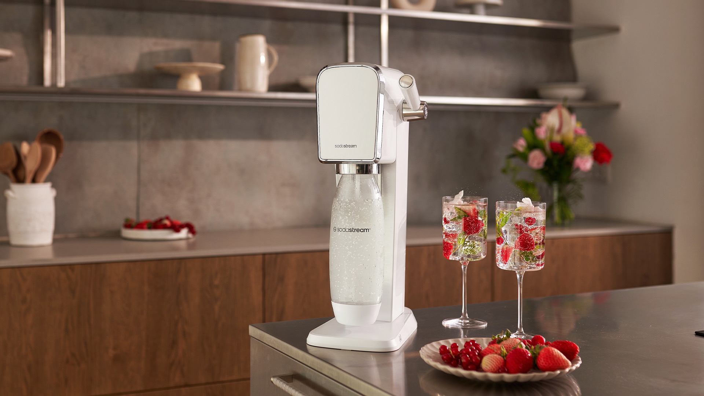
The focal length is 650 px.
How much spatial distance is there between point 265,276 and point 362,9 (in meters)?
1.19

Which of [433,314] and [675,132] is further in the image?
[675,132]

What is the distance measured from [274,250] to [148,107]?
0.92 m

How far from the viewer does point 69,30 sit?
2619mm

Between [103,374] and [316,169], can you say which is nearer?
[103,374]

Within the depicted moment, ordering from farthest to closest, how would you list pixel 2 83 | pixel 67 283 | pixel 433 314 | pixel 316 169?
1. pixel 316 169
2. pixel 2 83
3. pixel 67 283
4. pixel 433 314

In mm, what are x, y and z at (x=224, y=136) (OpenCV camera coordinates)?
(-568, -275, 2895)

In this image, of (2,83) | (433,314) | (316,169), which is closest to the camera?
(433,314)

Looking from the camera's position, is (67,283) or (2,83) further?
(2,83)

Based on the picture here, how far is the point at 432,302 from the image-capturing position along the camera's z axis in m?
2.59

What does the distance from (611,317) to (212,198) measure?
6.53ft

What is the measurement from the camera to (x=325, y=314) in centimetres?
244

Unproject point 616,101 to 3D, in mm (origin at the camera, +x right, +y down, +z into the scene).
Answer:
(1340, -488, 3301)

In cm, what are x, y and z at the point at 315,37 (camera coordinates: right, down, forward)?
(-17, -74, 302)

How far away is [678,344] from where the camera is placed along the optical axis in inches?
42.1

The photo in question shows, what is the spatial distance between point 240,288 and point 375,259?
132cm

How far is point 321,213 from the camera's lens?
3102 mm

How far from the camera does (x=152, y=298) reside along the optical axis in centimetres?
218

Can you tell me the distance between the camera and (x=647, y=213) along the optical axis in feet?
10.4

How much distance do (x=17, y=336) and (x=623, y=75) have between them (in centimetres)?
288

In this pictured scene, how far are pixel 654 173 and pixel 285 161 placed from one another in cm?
176

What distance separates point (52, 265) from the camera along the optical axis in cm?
207

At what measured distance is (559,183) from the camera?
10.1 feet
